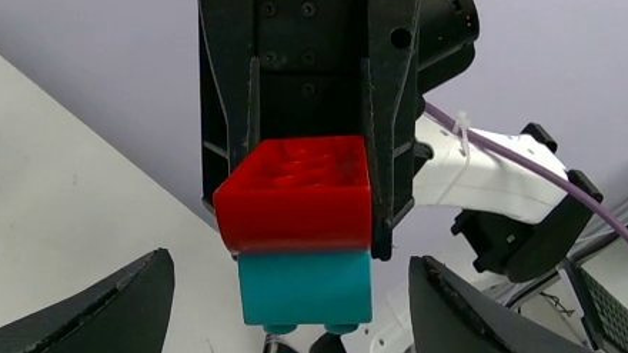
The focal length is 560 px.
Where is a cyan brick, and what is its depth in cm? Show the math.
Position in the image: (306, 286)
Endpoints: (241, 295), (371, 291)
Apparent size = sqrt((371 - 241)^2 + (295 - 291)^2) = 130 px
Physical size ≈ 3.0 cm
Depth = focal length * physical size / apparent size = 560 * 3.0 / 130 = 12.9 cm
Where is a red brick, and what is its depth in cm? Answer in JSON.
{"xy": [291, 193], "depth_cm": 11.3}
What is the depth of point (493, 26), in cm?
75.5
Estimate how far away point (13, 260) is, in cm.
56.8
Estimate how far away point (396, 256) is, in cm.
94.2
